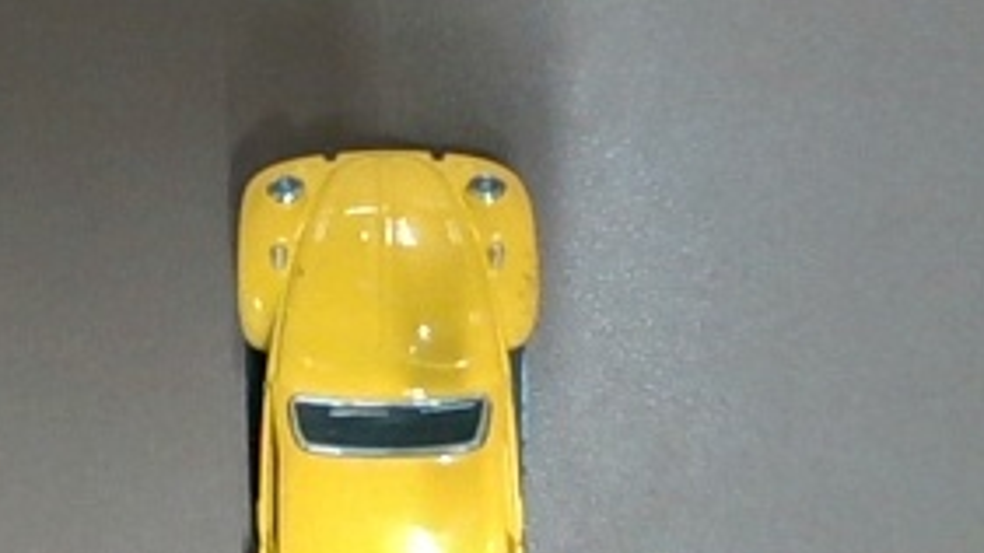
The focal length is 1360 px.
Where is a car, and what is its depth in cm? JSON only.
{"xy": [390, 264], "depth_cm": 19.6}
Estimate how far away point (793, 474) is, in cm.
22.3
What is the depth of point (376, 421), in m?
0.193
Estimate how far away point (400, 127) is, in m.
0.217
